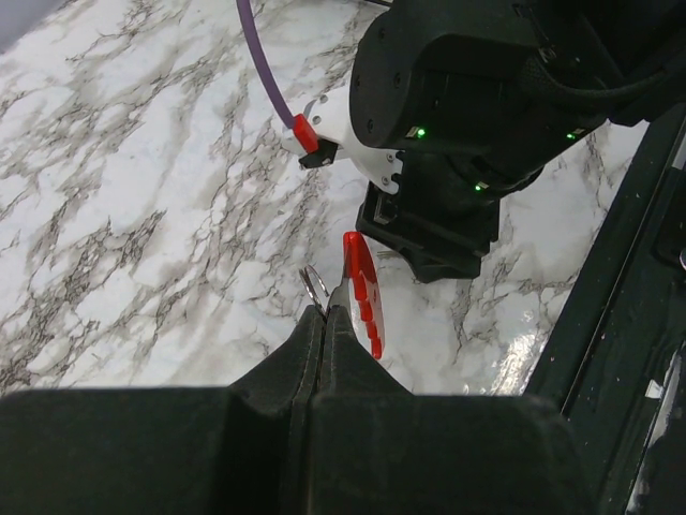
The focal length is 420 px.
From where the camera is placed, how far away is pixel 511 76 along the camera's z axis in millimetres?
175

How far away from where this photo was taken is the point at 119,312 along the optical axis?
38.6 cm

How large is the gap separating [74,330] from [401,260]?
0.308 m

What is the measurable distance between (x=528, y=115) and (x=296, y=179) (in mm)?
278

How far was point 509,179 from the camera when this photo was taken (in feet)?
0.772

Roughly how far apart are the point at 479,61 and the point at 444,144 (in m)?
0.038

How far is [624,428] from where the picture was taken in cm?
33.9

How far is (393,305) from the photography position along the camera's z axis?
38.2 centimetres

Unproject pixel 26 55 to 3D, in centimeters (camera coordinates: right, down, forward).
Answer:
(-39.4, -25.5, 51.2)

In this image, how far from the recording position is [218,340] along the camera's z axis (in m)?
0.374

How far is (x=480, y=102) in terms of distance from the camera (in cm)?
18.0

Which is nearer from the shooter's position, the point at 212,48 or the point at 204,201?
the point at 204,201

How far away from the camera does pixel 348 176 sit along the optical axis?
434mm

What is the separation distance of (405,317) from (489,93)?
0.232 meters

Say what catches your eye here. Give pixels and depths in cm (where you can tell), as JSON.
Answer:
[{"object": "red tag", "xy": [362, 293], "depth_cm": 20.7}, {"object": "silvery key", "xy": [312, 287]}]

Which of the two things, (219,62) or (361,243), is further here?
(219,62)

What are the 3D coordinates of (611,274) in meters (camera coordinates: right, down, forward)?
(0.248, 0.011, 0.389)

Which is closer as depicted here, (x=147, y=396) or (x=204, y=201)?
(x=147, y=396)
